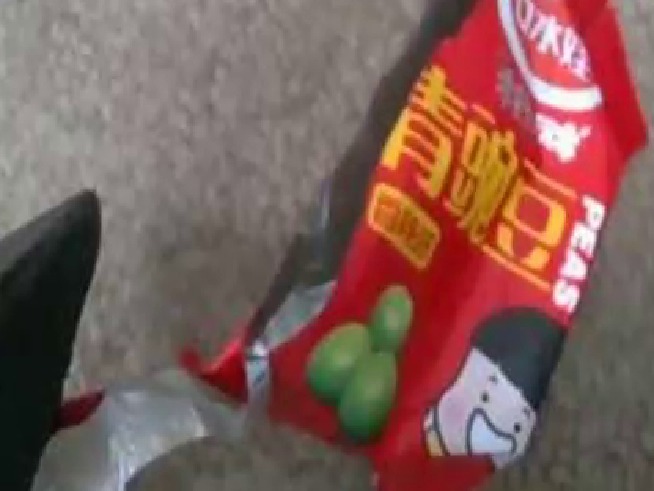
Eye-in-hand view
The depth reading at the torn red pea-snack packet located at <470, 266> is 10.4 centimetres.
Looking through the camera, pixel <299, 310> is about 10.7 centimetres away.
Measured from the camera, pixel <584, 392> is 11.8 centimetres away.
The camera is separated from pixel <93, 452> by 12.0 centimetres.
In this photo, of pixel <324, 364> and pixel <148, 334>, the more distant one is pixel <148, 334>.
